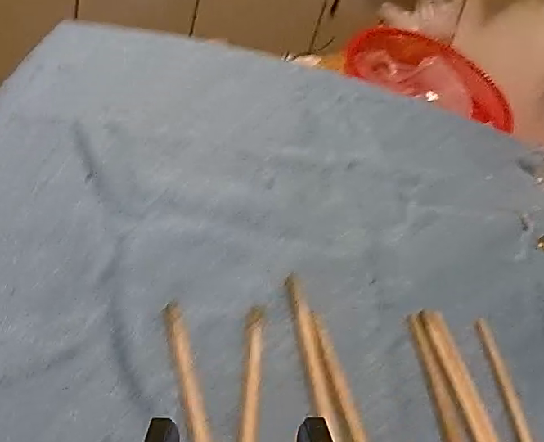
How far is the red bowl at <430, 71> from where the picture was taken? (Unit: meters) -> It's 0.80 m away.
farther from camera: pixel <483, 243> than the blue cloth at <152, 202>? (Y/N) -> Y
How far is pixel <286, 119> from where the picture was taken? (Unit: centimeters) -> It's about 46 cm away.
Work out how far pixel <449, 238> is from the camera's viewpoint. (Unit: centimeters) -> Looks like 39 cm.
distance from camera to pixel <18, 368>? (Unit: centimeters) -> I'd say 21 cm.
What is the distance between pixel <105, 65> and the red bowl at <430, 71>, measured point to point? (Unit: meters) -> Just about 0.55 m.
